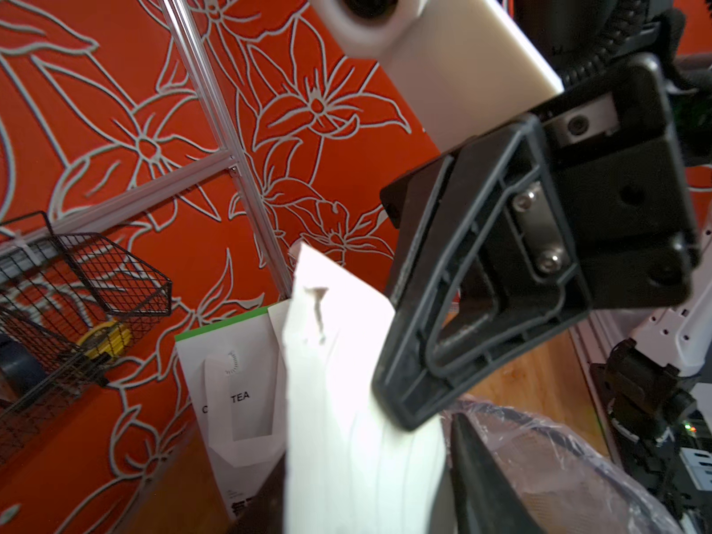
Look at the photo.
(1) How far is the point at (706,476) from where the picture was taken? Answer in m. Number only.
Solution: 0.35
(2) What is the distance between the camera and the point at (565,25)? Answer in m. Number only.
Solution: 0.12
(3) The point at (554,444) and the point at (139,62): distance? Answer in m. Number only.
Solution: 0.77
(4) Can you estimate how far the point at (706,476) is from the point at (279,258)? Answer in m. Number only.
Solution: 0.90
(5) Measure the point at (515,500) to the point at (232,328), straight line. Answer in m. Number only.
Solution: 0.38
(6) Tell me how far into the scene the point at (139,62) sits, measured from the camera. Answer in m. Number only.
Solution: 0.56
